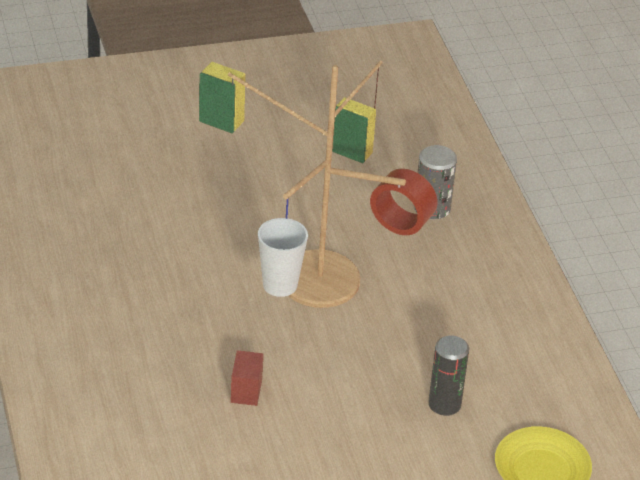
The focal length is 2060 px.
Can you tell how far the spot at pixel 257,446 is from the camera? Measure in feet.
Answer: about 10.5 feet
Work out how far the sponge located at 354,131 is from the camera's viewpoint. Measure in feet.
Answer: about 11.3 feet
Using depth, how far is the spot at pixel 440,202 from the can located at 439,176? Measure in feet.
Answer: about 0.2 feet
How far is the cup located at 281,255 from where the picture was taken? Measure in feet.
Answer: about 10.5 feet
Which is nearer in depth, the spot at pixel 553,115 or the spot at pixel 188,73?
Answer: the spot at pixel 188,73
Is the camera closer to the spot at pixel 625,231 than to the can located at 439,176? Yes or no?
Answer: no
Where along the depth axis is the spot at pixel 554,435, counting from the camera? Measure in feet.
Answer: about 10.6 feet
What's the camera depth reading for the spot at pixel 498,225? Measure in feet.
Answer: about 11.9 feet
